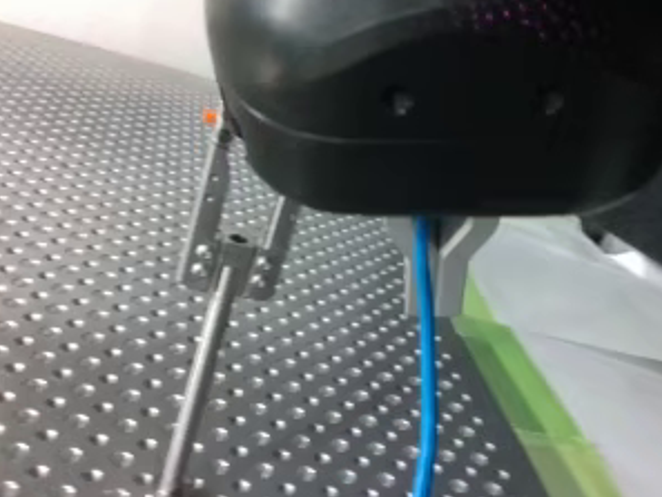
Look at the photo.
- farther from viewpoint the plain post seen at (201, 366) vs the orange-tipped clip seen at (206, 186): the plain post
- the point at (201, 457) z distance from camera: 30 cm
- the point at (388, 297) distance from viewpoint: 48 cm
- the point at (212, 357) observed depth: 24 cm
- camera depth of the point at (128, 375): 33 cm
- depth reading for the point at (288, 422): 34 cm
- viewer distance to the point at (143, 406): 32 cm
